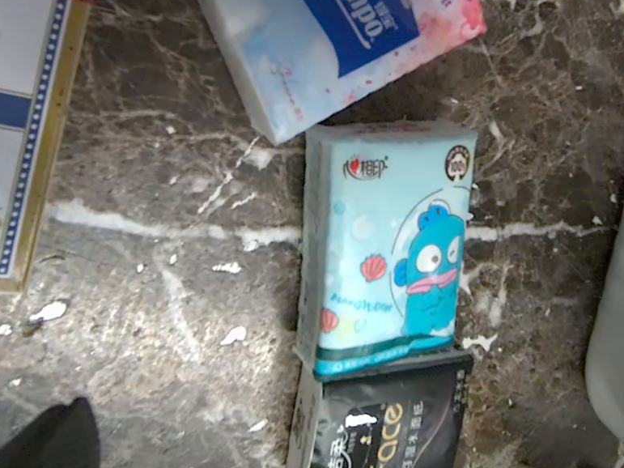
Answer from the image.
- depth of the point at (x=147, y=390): 18.9cm
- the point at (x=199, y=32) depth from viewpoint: 15.5cm
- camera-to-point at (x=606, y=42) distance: 21.0cm
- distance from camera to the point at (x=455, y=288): 18.7cm
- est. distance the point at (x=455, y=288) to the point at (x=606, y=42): 12.2cm
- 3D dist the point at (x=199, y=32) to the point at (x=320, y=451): 13.0cm
